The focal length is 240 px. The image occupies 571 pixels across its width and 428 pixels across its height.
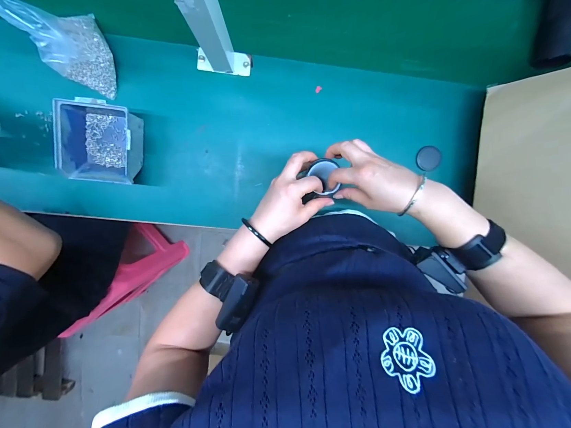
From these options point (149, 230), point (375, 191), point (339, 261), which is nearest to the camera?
point (339, 261)

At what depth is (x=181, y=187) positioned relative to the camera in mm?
499

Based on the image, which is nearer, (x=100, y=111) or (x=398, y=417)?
(x=398, y=417)

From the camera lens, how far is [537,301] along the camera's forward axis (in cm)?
26.1

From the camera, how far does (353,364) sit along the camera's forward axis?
0.163m

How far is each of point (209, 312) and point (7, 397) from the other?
1.889m

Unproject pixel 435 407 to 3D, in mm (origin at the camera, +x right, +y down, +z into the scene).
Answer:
(93, 120, 151)

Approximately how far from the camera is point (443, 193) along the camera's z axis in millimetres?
293

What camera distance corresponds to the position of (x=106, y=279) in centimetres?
73.6

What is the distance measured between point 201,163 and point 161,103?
13.5 centimetres

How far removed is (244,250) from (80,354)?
5.319 feet

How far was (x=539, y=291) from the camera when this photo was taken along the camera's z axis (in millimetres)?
262

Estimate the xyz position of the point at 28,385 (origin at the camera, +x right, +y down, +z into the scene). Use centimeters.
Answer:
(-134.3, 89.6, 127.1)

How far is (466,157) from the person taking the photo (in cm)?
49.5

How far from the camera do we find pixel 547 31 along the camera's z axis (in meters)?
0.484

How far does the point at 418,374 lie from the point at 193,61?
56.9cm

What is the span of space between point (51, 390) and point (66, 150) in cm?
145.7

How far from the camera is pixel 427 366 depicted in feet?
0.542

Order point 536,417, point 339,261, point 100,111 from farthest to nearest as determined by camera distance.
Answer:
point 100,111
point 339,261
point 536,417

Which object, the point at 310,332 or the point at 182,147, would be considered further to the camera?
the point at 182,147

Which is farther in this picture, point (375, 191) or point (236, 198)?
point (236, 198)

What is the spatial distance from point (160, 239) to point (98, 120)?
27.58 inches

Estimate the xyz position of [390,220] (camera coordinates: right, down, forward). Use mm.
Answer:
(238, 15, 552)
